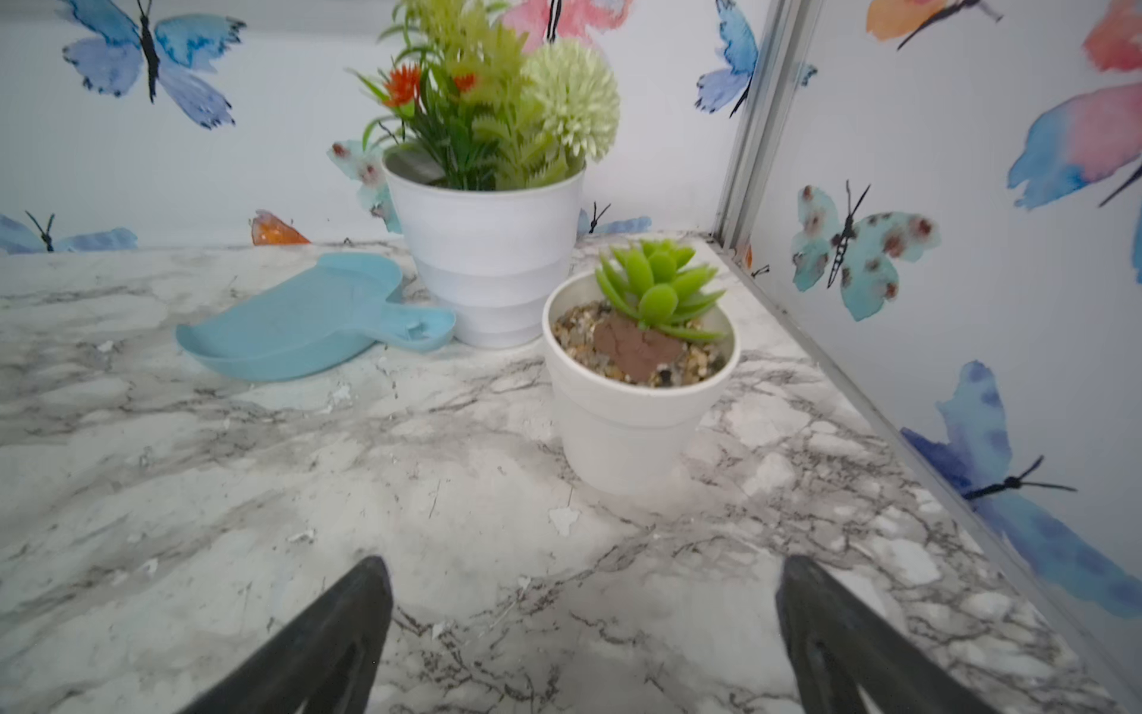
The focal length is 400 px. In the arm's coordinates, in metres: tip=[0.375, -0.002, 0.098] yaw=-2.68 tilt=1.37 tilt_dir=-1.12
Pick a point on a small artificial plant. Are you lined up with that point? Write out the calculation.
Small artificial plant: at (656, 293)
Where the gripper would land if it went straight down: (559, 701)
Gap right in the picture ≈ 0.031 m
Gap up in the picture ≈ 0.098 m
Picture right, in the arm's axes = (cos(yaw), sin(yaw)) = (cos(-2.68), sin(-2.68)) = (-0.895, -0.445)
Picture up, in the arm's axes = (-sin(yaw), cos(yaw)) = (0.445, -0.895)
Move = gap right × picture right + gap up × picture up = 0.031 × (-0.895, -0.445) + 0.098 × (0.445, -0.895) = (0.016, -0.102) m
Goal = tip + move = (0.375, -0.002) + (0.016, -0.102) = (0.391, -0.104) m
Length of the move = √(0.016² + (-0.102)²) = 0.103 m
Lined up (within 0.02 m)? 0.103 ≥ 0.02, so no
